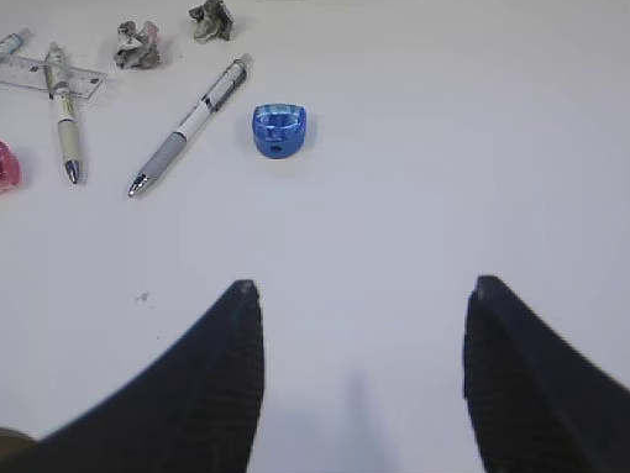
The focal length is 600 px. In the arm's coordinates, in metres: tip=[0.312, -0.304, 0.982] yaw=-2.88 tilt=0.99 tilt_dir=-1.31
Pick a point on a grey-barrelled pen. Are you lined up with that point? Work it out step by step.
Grey-barrelled pen: at (234, 77)
Where the gripper would land if lowered straight down: (351, 450)
Offset right in the image ≈ -0.088 m
Offset up in the image ≈ 0.264 m
Image right, in the arm's axes = (cos(yaw), sin(yaw)) = (cos(-2.88), sin(-2.88)) = (-0.966, -0.259)
Image up, in the arm's axes = (-sin(yaw), cos(yaw)) = (0.259, -0.966)
Move = offset right · image right + offset up · image up = -0.088 · (-0.966, -0.259) + 0.264 · (0.259, -0.966) = (0.153, -0.232) m
Goal = tip + move = (0.312, -0.304) + (0.153, -0.232) = (0.465, -0.536) m
Distance to move = √(0.153² + (-0.232)²) = 0.278 m
Lined up (within 0.02 m)? 0.278 ≥ 0.02, so no
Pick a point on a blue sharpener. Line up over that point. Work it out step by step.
Blue sharpener: at (278, 122)
Where the gripper would land if lowered straight down: (351, 450)
Offset right in the image ≈ -0.050 m
Offset up in the image ≈ 0.211 m
Image right, in the arm's axes = (cos(yaw), sin(yaw)) = (cos(-2.88), sin(-2.88)) = (-0.966, -0.259)
Image up, in the arm's axes = (-sin(yaw), cos(yaw)) = (0.259, -0.966)
Move = offset right · image right + offset up · image up = -0.050 · (-0.966, -0.259) + 0.211 · (0.259, -0.966) = (0.103, -0.191) m
Goal = tip + move = (0.312, -0.304) + (0.103, -0.191) = (0.415, -0.495) m
Distance to move = √(0.103² + (-0.191)²) = 0.217 m
Lined up to begin with (within 0.02 m)? 0.217 ≥ 0.02, so no
